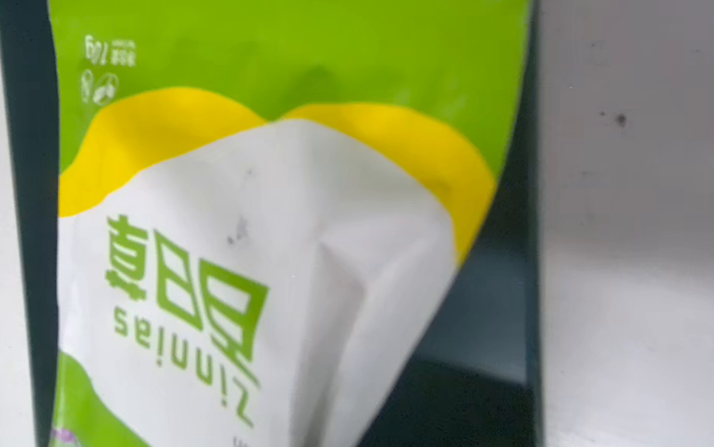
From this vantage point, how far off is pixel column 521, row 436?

Approximately 190 millimeters.

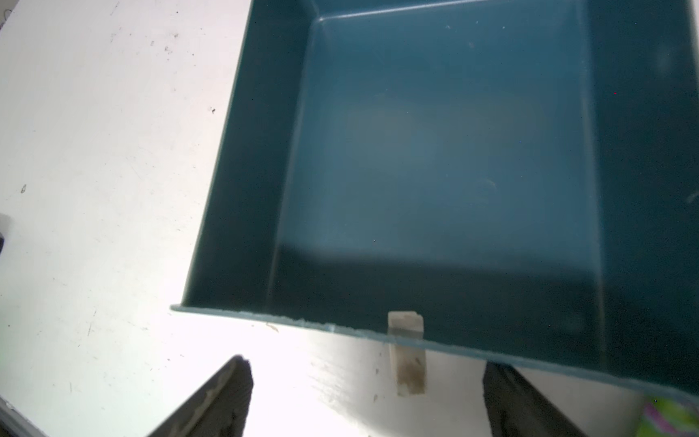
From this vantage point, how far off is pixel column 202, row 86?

Approximately 233 millimeters.

